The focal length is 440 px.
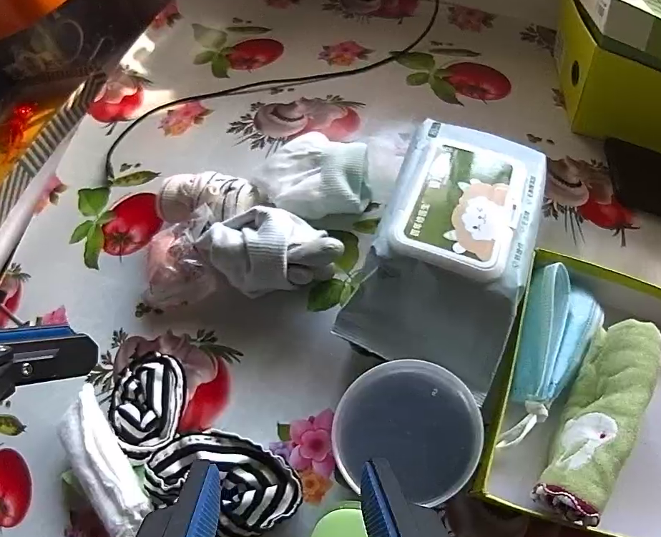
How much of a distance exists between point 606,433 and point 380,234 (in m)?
0.16

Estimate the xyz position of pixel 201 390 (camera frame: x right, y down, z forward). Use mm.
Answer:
(-85, 78, 271)

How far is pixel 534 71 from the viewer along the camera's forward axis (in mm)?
403

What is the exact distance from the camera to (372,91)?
0.40 metres

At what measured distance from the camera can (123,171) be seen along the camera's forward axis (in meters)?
0.40

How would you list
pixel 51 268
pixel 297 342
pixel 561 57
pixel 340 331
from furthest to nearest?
pixel 561 57 > pixel 51 268 > pixel 297 342 > pixel 340 331

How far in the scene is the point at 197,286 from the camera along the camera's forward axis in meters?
0.29

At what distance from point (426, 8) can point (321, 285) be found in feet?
1.33

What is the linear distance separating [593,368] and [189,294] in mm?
263

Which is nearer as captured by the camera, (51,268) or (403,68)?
(51,268)

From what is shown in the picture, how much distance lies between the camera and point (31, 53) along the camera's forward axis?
0.49 metres

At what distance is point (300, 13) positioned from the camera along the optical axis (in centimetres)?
50.9

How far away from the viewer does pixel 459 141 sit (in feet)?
0.89

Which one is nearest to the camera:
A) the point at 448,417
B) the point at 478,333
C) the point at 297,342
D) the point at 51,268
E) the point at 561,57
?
the point at 448,417

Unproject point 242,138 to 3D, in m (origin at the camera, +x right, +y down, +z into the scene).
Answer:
(-0.077, -0.122, 0.389)

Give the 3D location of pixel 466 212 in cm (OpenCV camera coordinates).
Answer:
(7.4, -3.3, 23.3)

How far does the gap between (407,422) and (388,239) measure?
95 mm

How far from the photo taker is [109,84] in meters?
0.42

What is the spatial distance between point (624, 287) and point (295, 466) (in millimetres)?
240

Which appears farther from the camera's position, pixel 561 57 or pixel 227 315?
pixel 561 57

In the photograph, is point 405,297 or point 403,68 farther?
point 403,68

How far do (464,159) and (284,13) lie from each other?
395 millimetres

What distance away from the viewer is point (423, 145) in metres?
0.27
